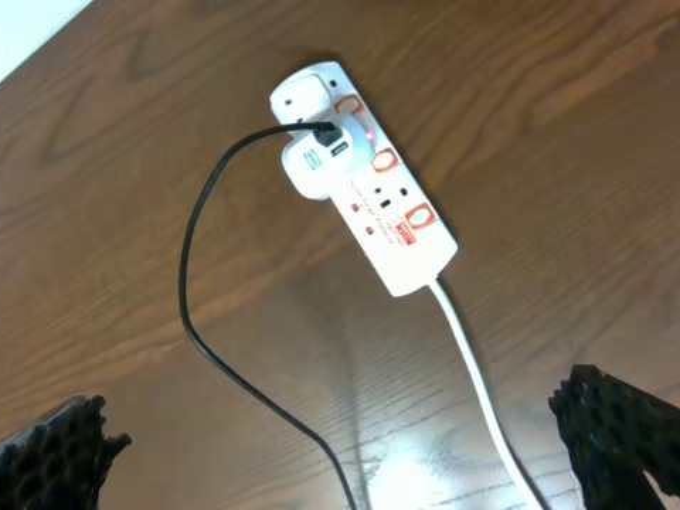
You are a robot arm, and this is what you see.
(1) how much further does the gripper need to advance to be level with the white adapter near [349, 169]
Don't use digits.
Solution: twenty-eight centimetres
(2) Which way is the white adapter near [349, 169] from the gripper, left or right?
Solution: right
